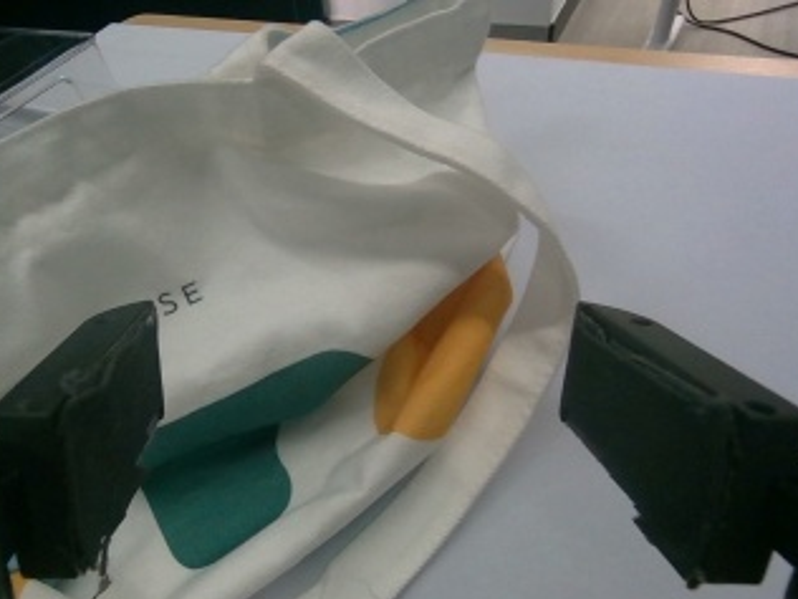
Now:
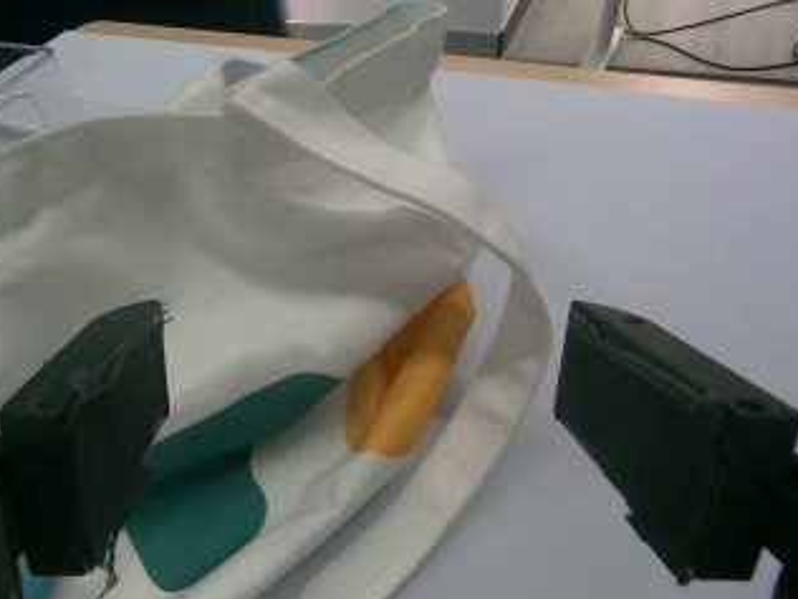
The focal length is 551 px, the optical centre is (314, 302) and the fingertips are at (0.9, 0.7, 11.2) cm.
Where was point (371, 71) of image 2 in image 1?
[408, 43]
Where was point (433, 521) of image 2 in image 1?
[458, 497]
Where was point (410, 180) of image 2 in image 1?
[441, 141]
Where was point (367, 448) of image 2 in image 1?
[395, 430]
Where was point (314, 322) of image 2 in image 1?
[344, 299]
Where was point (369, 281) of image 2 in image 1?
[402, 258]
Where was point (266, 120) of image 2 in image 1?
[297, 80]
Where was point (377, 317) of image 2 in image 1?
[409, 295]
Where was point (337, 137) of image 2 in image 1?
[368, 99]
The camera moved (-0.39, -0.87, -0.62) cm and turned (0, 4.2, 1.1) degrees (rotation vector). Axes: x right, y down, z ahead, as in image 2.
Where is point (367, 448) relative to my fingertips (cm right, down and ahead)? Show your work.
In image 1: (395, 430)
Lens distortion: small
With the camera's turn undone = (395, 430) rotated by (0, -4.2, -1.1) degrees = (357, 428)
Shift in y = 428 - 448 = -20 px
Pixels from centre = 428 - 302 = 126 px
Depth = (focal length · move down - pixels from centre · move ahead) / shift = (551 · (-0.87) - 126 · (-0.62)) / (-20) = (-479.37 - (-78.12)) / (-20) = -401.25 / (-20) = 20.1 cm
Right of the camera = (x - centre x) · depth / focal length = (367 - 314) · 20.1 / 551 = 1.9 cm
Down from the camera = (y - centre y) · depth / focal length = (448 - 302) · 20.1 / 551 = 5.3 cm
From the fingertips = (right, down, depth) - fingertips = (1.9, 5.3, 20.1) - (0.9, 0.7, 11.2) = (1.0, 4.6, 8.9) cm
Between the fingers? no
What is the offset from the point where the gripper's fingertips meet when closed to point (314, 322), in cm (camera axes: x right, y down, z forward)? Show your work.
In image 1: (344, 299)
Lens distortion: small
With the camera's turn undone = (344, 299) rotated by (0, -4.2, -1.1) degrees = (304, 299)
Shift in y = 299 - 322 = -23 px
Pixels from centre = 299 - 302 = -3 px
Depth = (focal length · move down - pixels from centre · move ahead) / shift = (551 · (-0.87) - (-3) · (-0.62)) / (-23) = (-479.37 - 1.86) / (-23) = -481.23 / (-23) = 20.9 cm
Right of the camera = (x - centre x) · depth / focal length = (314 - 314) · 20.9 / 551 = 0.0 cm
Down from the camera = (y - centre y) · depth / focal length = (322 - 302) · 20.9 / 551 = 0.8 cm
From the fingertips = (right, down, depth) - fingertips = (0.0, 0.8, 20.9) - (0.9, 0.7, 11.2) = (-0.9, 0.1, 9.7) cm
Between the fingers? no
